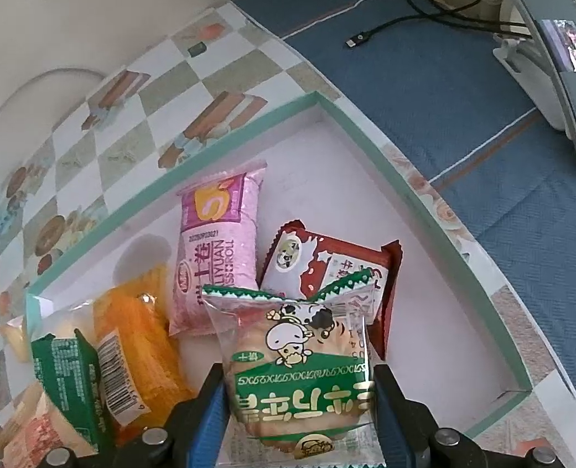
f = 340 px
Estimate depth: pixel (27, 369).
About 238 mm from the camera.
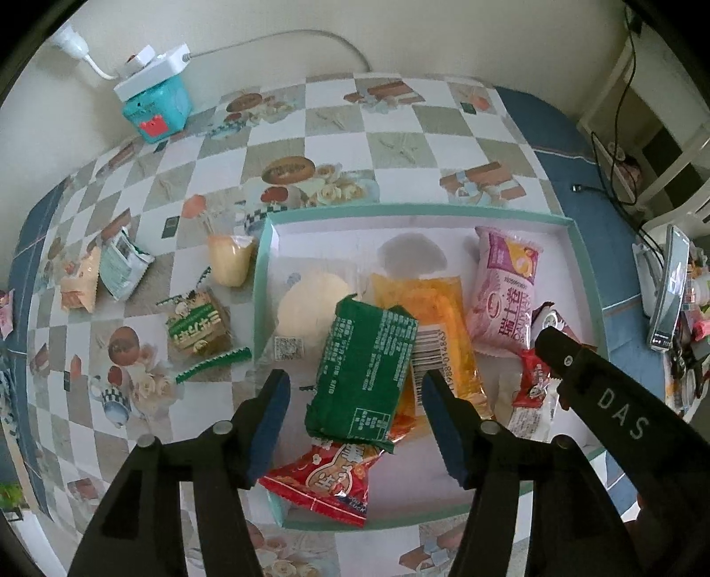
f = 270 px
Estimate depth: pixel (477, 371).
About 150 mm from the camera.
